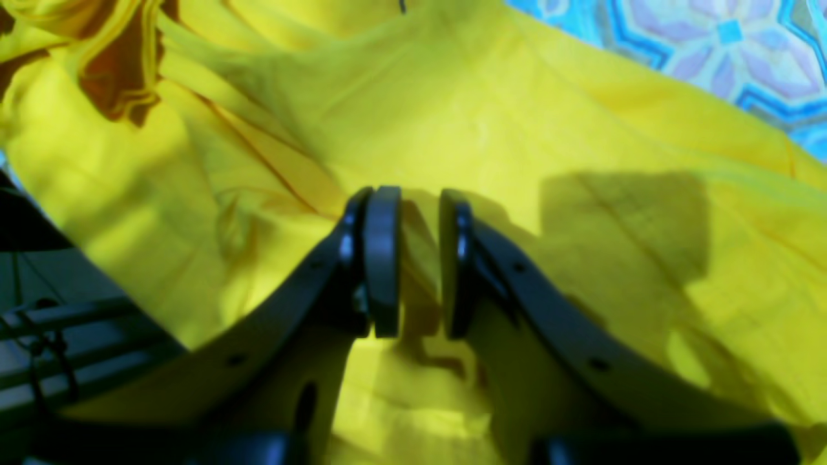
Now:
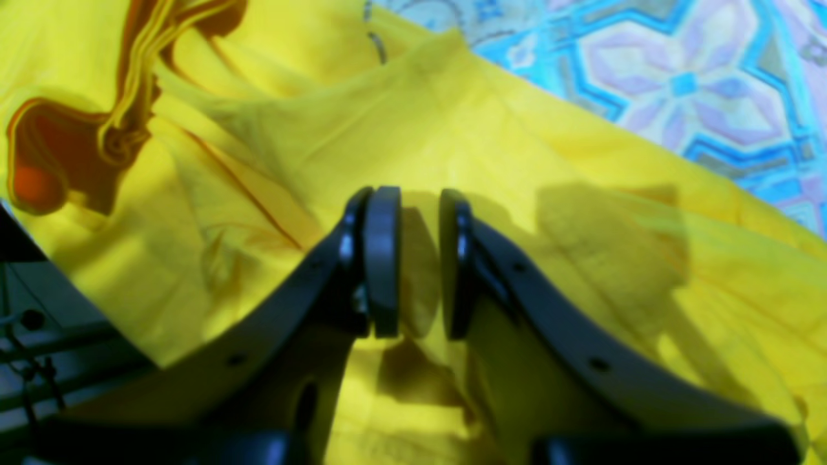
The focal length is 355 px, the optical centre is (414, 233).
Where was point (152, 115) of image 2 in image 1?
[160, 77]
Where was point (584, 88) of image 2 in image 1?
[624, 36]
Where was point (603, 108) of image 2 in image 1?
[646, 57]
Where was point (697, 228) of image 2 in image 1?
[754, 178]
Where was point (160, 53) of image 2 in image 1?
[162, 6]
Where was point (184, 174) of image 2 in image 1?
[195, 137]
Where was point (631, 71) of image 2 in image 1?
[675, 17]
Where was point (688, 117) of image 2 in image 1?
[736, 66]
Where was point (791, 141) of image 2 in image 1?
out of view
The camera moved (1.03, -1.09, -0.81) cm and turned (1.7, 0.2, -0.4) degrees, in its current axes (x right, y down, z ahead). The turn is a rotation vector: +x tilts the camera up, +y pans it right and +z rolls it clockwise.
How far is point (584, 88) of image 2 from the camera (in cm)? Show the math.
In image 1: (624, 36)
Lens distortion: small
With the camera's turn undone = (624, 36) rotated by (-1.7, -0.2, 0.4) degrees = (620, 51)
Shift in y = 51 - 88 = -37 px
Pixels from centre = 51 - 233 = -182 px
Depth = (focal length * move down - pixels from centre * move ahead) / shift = (355 * (-1.09) - (-182) * (-0.81)) / (-37) = (-386.95 - 147.42) / (-37) = -534.37 / (-37) = 14.4 cm
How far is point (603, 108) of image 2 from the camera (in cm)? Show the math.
In image 1: (646, 57)
Lens distortion: small
With the camera's turn undone = (646, 57) rotated by (-1.7, -0.2, 0.4) degrees = (642, 72)
Shift in x = 642 - 603 = 39 px
Pixels from centre = 642 - 414 = 228 px
Depth = (focal length * move right - pixels from centre * move ahead) / shift = (355 * 1.03 - 228 * (-0.81)) / 39 = (365.65 - (-184.68)) / 39 = 550.33 / 39 = 14.1 cm
